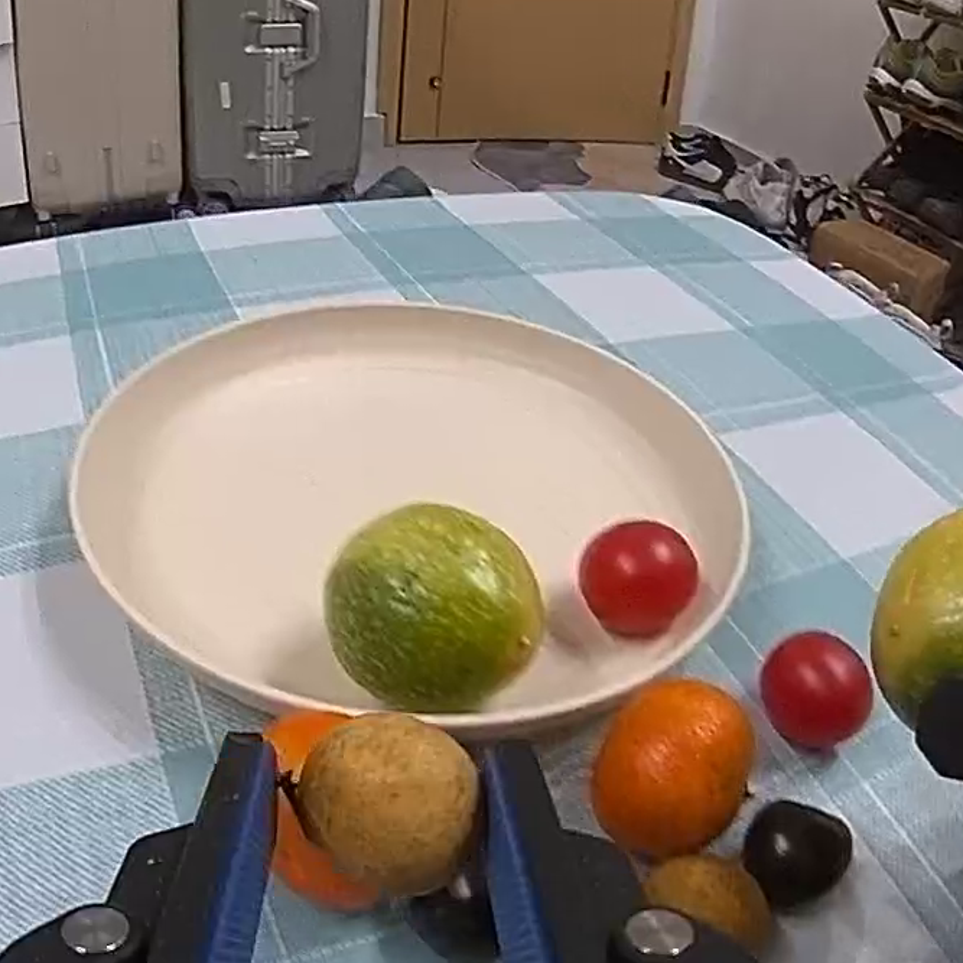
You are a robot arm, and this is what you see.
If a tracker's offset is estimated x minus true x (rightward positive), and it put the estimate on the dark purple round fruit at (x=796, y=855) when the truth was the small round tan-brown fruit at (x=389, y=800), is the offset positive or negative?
Positive

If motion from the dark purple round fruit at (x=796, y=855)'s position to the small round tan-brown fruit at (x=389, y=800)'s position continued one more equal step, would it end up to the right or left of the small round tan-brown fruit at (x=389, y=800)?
Left

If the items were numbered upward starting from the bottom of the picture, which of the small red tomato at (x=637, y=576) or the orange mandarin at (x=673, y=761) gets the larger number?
The small red tomato

